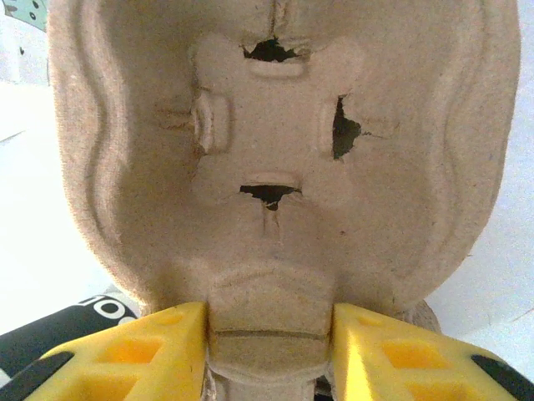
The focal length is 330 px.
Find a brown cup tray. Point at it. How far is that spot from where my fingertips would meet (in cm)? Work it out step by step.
Where the fingertips would meet: at (270, 317), depth ≈ 9.4 cm
Brown cup tray: at (274, 166), depth ≈ 10.9 cm
Forward = object depth − fingertip depth = 10.9 − 9.4 = 1.5 cm
Right of the fingertips ≈ 0.2 cm
Down from the fingertips ≈ -4.5 cm
Straight-line distance = √(forward² + right² + down²) = √(1.5² + 0.2² + (-4.5)²) = 4.7 cm
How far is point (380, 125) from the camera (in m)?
0.093
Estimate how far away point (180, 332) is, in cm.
7.1
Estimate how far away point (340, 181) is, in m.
0.105
